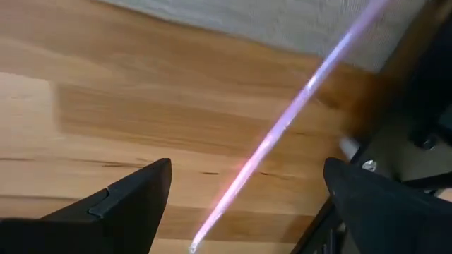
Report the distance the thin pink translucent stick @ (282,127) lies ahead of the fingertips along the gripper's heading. about 0.049 m
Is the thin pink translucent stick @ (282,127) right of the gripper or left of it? right
